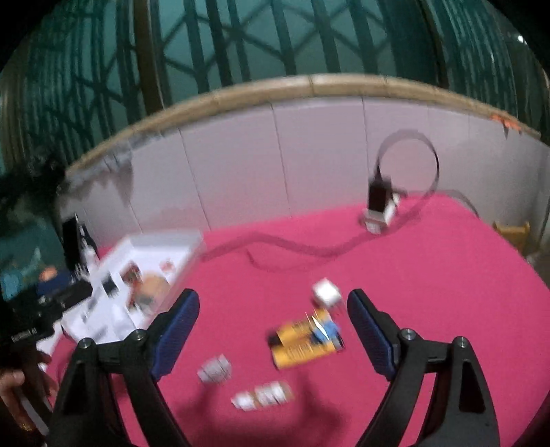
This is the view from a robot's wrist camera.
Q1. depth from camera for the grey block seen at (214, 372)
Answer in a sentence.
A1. I'd estimate 195 millimetres.

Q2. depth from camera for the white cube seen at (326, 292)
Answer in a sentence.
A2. I'd estimate 257 millimetres.

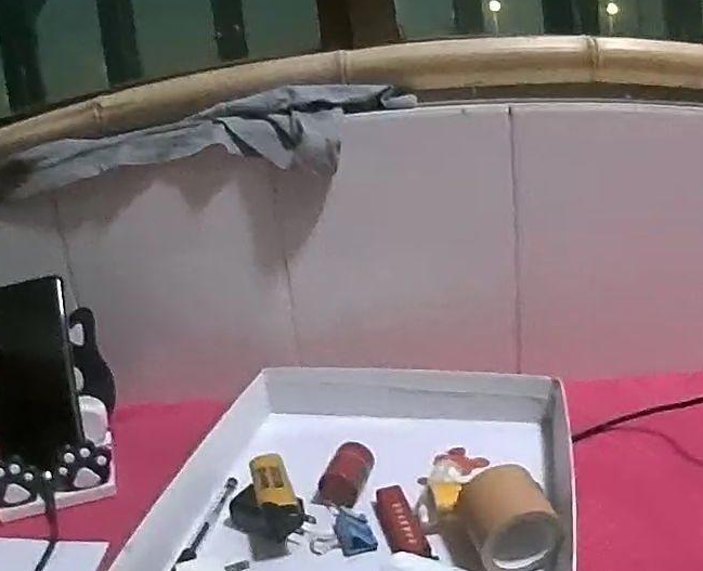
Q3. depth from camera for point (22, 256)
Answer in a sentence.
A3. I'd estimate 560 millimetres.

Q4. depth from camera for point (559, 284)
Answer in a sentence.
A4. I'd estimate 563 millimetres.

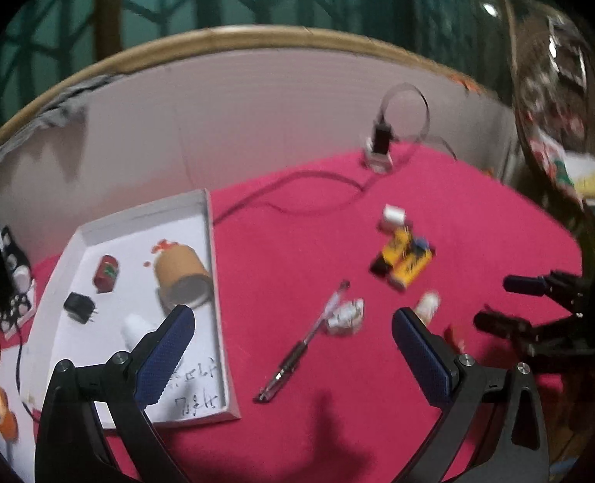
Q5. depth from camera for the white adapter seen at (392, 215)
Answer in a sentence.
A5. I'd estimate 295 millimetres.

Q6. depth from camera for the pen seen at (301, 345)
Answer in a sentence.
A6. I'd estimate 186 millimetres.

